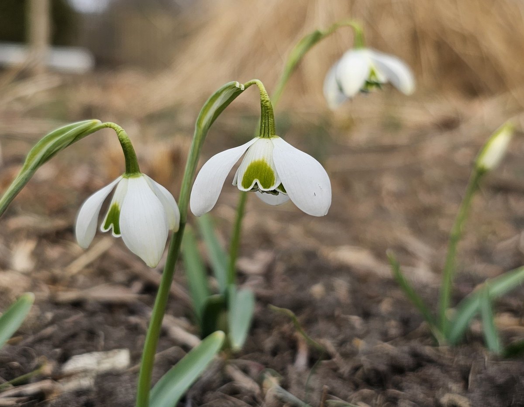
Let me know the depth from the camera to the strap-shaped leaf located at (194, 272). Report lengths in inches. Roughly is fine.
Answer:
Approximately 9 inches.
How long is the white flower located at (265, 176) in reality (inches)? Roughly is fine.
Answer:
Around 1 inch long.
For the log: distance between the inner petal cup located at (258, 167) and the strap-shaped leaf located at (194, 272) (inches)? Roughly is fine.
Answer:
It's about 3 inches.
